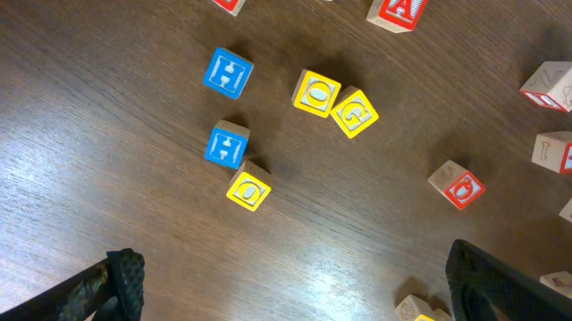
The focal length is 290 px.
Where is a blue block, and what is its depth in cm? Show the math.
Location: (227, 143)
Edge pixels: (208, 142), (243, 154)
Size in pixels = sqrt((243 - 208)^2 + (154 - 142)^2) = 37 px
Physical size: about 3.0 cm
Distance = focal length * physical size / size in pixels = 290 * 3.0 / 37 = 23.5 cm
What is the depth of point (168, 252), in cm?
31.8
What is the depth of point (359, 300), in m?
0.352
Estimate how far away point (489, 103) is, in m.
0.272
